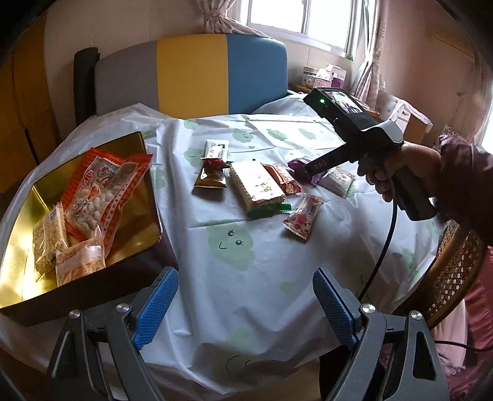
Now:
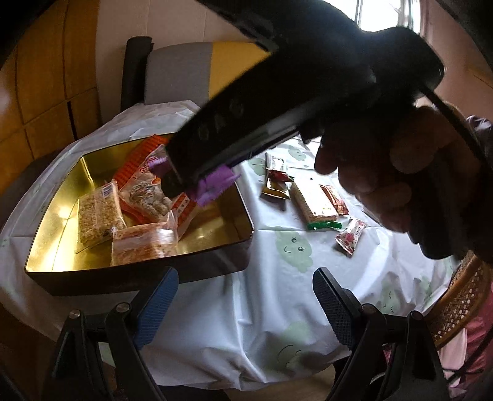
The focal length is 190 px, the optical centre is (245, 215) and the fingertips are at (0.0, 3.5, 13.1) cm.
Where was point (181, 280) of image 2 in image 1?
[114, 295]
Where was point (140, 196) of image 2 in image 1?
[77, 215]
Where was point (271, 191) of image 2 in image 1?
[205, 182]
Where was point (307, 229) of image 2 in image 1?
[247, 218]
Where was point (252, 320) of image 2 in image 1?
[191, 331]
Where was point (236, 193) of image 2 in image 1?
[152, 196]
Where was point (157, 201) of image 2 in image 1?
[90, 217]
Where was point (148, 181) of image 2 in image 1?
[85, 197]
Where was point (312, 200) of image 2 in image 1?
[251, 183]
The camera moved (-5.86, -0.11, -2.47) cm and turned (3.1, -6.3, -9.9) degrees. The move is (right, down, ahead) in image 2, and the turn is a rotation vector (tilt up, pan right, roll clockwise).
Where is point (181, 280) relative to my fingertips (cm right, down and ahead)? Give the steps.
Same point in image 1: (114, 295)
Lens distortion: too large to triangulate
Depth by eye ~ 17.2 cm
Right of the camera ~ -6.3 cm
Down from the camera ~ 6.4 cm
Offset = (right, down, depth) - fingertips = (-6.3, 6.4, 17.2) - (0.0, 3.5, 13.1) = (-6.3, 2.9, 4.1) cm
Between the fingers? no
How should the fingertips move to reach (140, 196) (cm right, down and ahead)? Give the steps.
Same point in image 1: (77, 215)
Lens distortion: too large to triangulate
Depth by eye ~ 22.9 cm
Right of the camera ~ -14.2 cm
Down from the camera ~ -2.5 cm
Offset = (right, down, depth) - fingertips = (-14.2, -2.5, 22.9) - (0.0, 3.5, 13.1) = (-14.2, -6.0, 9.8) cm
Between the fingers? no
